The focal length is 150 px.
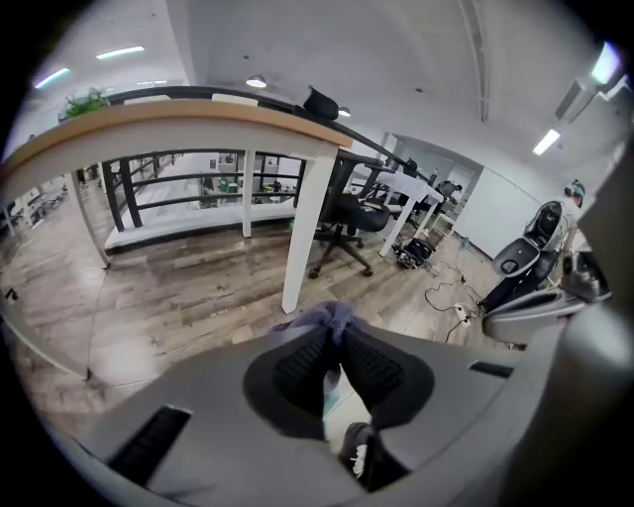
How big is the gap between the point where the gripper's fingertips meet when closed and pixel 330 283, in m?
0.831

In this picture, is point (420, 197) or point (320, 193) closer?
point (320, 193)

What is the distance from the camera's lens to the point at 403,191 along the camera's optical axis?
107.6 centimetres

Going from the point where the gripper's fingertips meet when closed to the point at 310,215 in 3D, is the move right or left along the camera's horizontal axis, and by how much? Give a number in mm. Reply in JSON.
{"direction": "left", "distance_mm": 58}

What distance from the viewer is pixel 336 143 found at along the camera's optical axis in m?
0.293

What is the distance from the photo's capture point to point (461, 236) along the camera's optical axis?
3.578 m

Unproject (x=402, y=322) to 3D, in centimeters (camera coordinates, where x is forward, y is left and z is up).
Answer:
(81.5, -45.9, -45.7)

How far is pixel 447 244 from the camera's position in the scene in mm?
2543

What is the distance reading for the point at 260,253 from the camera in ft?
3.171

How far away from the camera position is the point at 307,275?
926 millimetres

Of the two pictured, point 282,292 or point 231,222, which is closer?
point 282,292

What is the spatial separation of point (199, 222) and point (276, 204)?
743 mm

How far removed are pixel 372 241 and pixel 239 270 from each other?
130.7 centimetres

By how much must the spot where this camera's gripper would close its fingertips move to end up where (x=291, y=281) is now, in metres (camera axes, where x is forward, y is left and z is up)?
(0.462, 0.151, -0.077)

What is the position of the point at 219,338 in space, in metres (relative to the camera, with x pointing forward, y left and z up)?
(0.488, 0.452, -0.374)

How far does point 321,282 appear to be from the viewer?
91.2 centimetres

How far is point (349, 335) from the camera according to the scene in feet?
0.302

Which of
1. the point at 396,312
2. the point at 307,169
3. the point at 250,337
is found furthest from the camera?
the point at 396,312

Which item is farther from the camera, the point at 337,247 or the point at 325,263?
the point at 337,247

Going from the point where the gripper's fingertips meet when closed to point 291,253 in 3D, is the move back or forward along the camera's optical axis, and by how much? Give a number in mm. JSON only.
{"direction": "forward", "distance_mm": 392}

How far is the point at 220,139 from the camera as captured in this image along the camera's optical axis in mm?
169

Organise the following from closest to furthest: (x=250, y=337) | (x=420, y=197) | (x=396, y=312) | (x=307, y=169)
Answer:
(x=307, y=169)
(x=250, y=337)
(x=396, y=312)
(x=420, y=197)

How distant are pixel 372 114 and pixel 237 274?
19.500 ft

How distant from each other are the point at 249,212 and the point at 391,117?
17.787ft

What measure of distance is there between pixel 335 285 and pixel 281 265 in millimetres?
363

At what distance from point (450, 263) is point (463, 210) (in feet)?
9.738

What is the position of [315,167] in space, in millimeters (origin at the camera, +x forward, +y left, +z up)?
(333, 30, 194)
